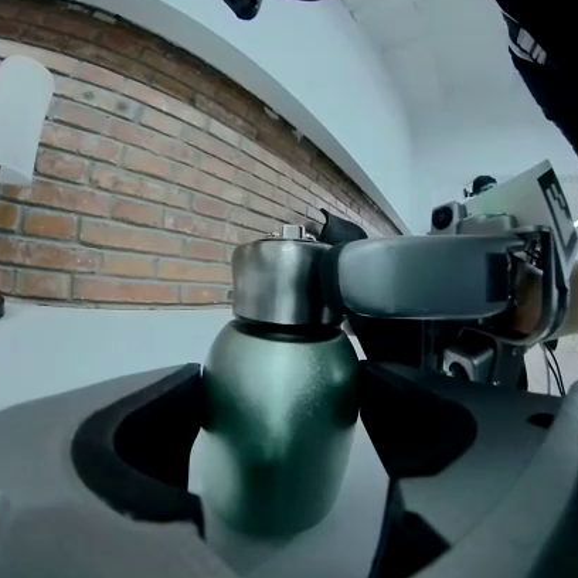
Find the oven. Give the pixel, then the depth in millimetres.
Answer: I don't see any oven in this image.
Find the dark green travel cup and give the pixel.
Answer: x=274, y=446
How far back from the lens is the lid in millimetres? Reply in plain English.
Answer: Looking through the camera, the lid is about 80 millimetres away.
